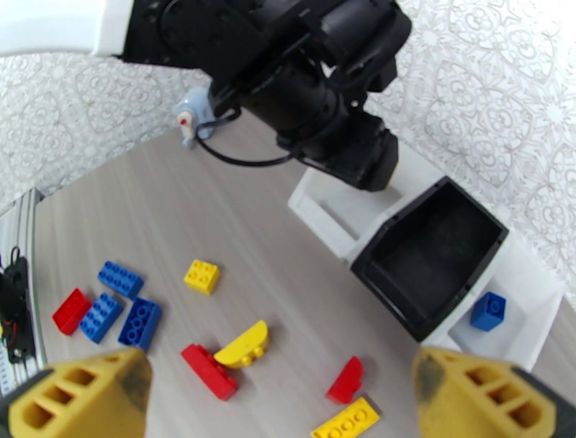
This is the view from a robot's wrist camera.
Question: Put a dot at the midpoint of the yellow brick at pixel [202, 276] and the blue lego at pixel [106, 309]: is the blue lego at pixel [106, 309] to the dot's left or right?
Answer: left

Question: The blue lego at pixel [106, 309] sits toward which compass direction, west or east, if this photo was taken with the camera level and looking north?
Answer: west

